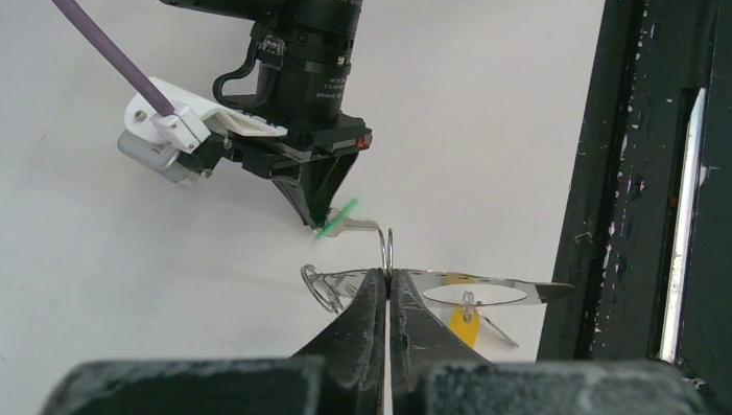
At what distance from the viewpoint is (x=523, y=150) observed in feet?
1.27

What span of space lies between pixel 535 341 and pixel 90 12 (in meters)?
0.59

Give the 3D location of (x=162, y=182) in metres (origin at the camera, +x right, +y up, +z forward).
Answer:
(-0.197, 0.024, 0.448)

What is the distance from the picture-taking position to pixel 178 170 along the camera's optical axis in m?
0.23

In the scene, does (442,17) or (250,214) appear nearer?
(250,214)

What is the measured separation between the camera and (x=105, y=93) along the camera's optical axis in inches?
19.59

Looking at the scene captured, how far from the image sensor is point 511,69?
416 millimetres

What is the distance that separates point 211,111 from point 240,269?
0.20 m

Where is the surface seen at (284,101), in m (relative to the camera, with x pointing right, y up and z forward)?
(-0.050, 0.065, 0.286)

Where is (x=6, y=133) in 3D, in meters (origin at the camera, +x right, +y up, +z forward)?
(-0.384, 0.079, 0.505)

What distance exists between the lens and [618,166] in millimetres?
364

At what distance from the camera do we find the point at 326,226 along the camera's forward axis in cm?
39.6

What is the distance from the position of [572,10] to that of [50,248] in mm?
553

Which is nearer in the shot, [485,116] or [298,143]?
[298,143]

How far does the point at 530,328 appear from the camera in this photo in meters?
0.34

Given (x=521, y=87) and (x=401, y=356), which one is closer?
(x=401, y=356)

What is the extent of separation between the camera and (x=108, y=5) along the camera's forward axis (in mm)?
540

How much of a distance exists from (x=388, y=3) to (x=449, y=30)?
0.237 ft

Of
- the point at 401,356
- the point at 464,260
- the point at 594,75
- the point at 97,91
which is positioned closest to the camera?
the point at 401,356

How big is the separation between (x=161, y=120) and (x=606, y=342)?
32.8 cm

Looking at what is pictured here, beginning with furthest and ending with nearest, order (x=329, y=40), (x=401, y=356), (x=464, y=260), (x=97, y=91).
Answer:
1. (x=97, y=91)
2. (x=464, y=260)
3. (x=329, y=40)
4. (x=401, y=356)

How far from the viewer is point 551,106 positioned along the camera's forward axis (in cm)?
39.6

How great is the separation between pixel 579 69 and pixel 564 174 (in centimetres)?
10.5
